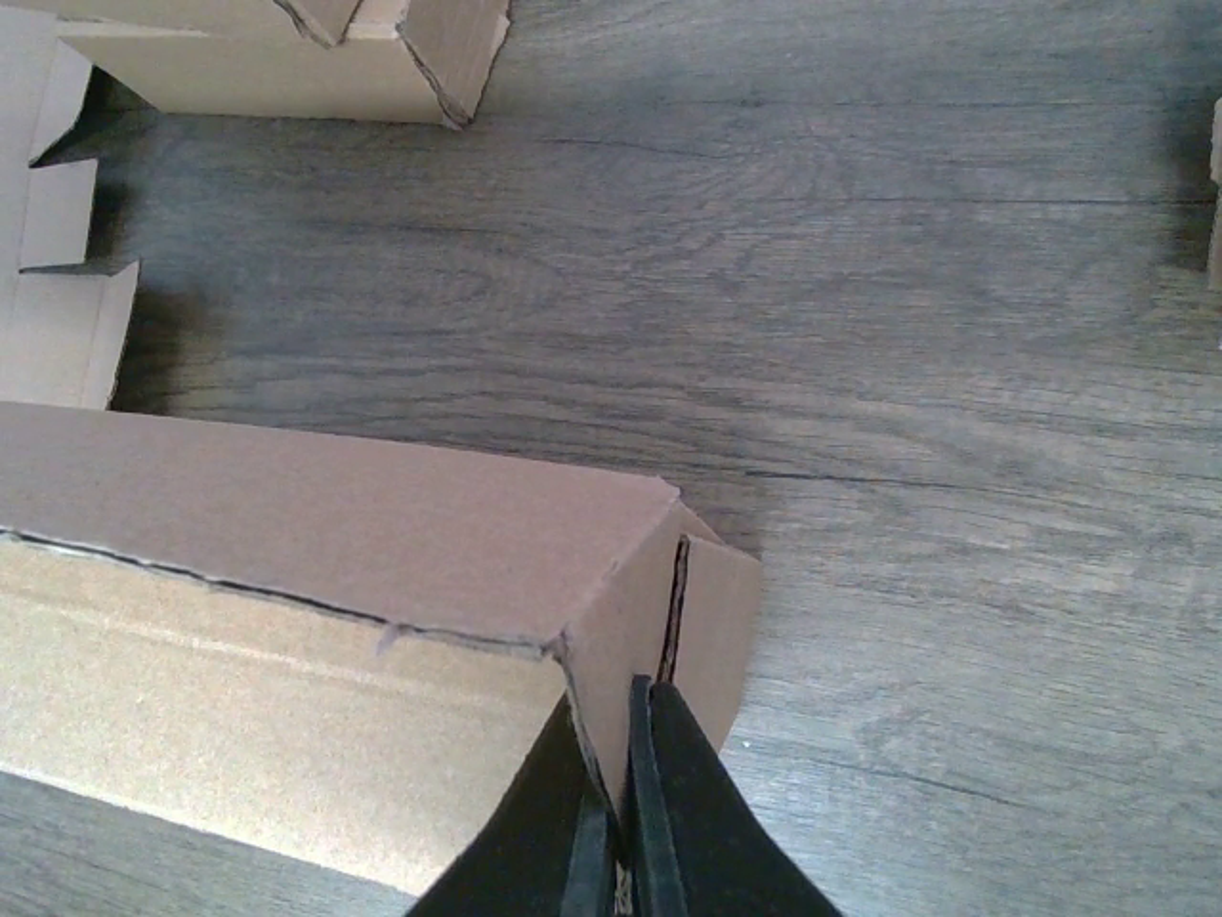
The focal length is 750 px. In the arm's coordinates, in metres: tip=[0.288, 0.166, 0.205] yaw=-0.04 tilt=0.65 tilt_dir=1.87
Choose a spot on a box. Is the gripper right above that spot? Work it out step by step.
Box: pixel (413, 62)
Where the gripper would land: (619, 727)
Gap right in the image ≈ -0.122 m
Gap up in the image ≈ 0.226 m
Image right, in the arm's axes = (cos(yaw), sin(yaw)) = (cos(-0.04), sin(-0.04)) = (0.999, -0.040)
Image up, in the arm's axes = (-sin(yaw), cos(yaw)) = (0.040, 0.999)
Move = gap right * image right + gap up * image up = -0.122 * (0.999, -0.040) + 0.226 * (0.040, 0.999) = (-0.113, 0.231) m
Target = tip + move = (0.288, 0.166) + (-0.113, 0.231) = (0.175, 0.397) m
Length of the move = sqrt((-0.113)^2 + 0.231^2) = 0.257 m
Lined up (within 0.02 m)? 0.257 >= 0.02, so no
